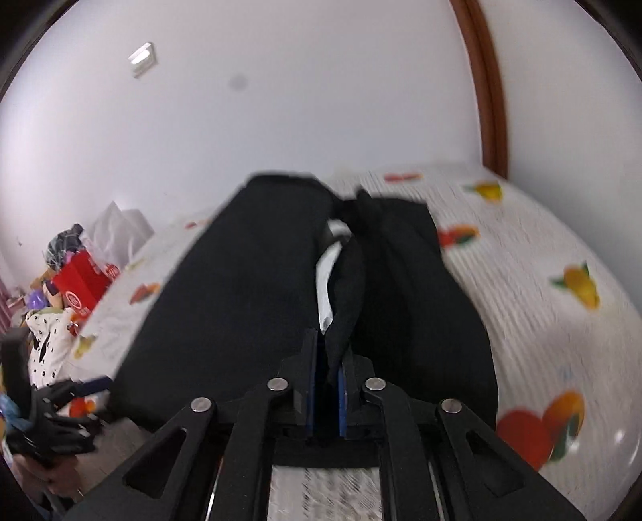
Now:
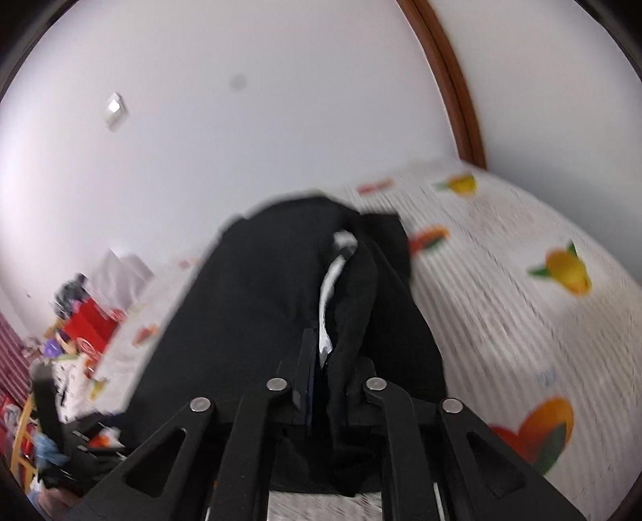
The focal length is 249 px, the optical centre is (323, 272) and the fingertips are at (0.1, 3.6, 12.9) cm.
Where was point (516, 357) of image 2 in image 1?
[540, 352]
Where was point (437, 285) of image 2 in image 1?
[469, 277]
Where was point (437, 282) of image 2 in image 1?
[470, 275]
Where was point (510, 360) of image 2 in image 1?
[535, 353]
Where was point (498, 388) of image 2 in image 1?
[526, 375]
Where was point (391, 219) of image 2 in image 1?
[419, 209]
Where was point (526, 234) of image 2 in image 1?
[548, 248]
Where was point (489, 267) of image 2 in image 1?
[516, 271]
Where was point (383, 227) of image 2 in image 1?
[412, 215]
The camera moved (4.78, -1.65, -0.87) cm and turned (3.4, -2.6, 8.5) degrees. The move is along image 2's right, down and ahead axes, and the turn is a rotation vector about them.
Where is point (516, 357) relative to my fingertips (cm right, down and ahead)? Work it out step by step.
Match in image 1: (540, 352)
Lens distortion: too large to triangulate
Estimated depth: about 12.8 cm
Right of the camera: about 13.6 cm
Down from the camera: about 6.0 cm
Offset = (right, down, depth) - fingertips = (13.6, 6.0, 12.8) - (0.1, 3.6, 12.9) = (13.5, 2.4, -0.1) cm
If I closed now, would that point be between the fingertips? no
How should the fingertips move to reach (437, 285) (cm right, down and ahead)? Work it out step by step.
Match in image 1: (469, 277)
Lens distortion: too large to triangulate
Estimated depth: about 21.7 cm
Right of the camera: about 10.7 cm
Down from the camera: about 1.2 cm
Offset = (right, down, depth) - fingertips = (10.7, 1.2, 21.7) - (0.1, 3.6, 12.9) = (10.6, -2.4, 8.8) cm
If I closed now, would that point be between the fingertips? no
